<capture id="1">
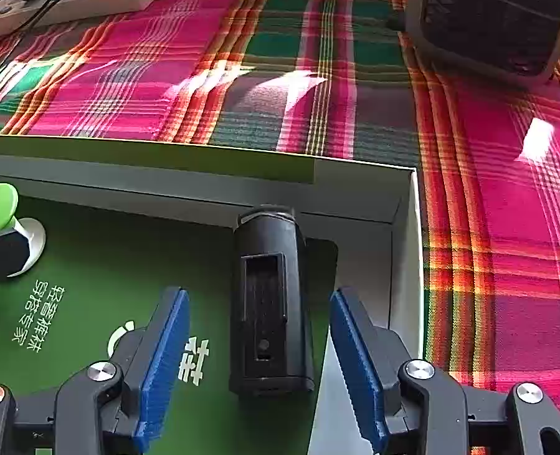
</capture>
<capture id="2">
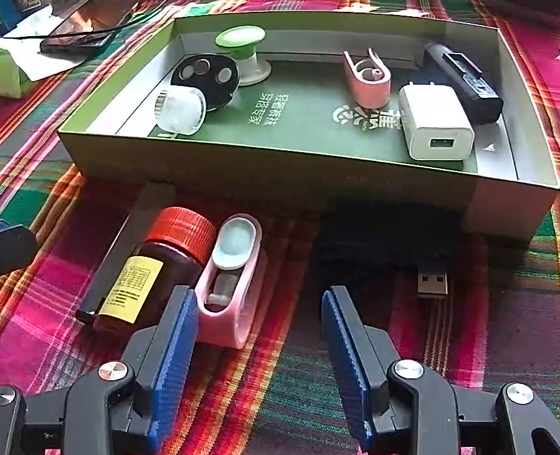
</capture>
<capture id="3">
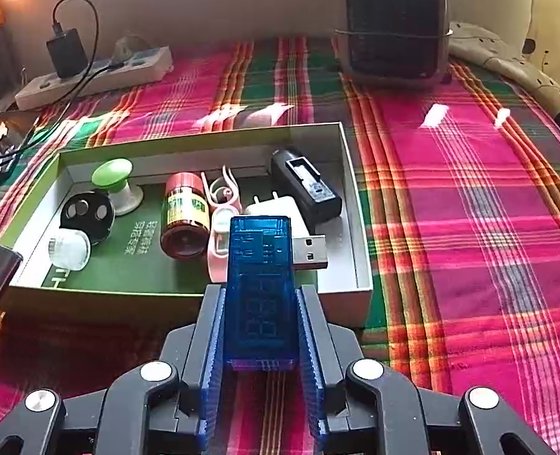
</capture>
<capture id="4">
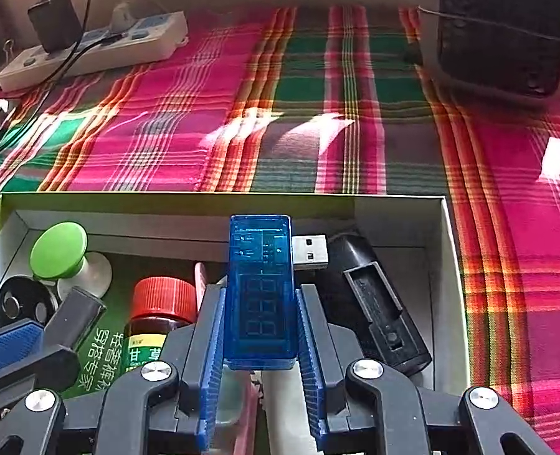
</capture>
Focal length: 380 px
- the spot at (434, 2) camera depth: 20.9 centimeters
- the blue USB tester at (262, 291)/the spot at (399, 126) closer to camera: The blue USB tester at (262, 291)
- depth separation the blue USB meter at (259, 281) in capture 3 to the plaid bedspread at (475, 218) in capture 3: 11.8 centimeters
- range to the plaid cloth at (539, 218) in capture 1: 16.5 centimeters
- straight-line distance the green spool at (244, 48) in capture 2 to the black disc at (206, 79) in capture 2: 3.2 centimeters
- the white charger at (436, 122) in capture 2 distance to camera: 16.9 centimeters
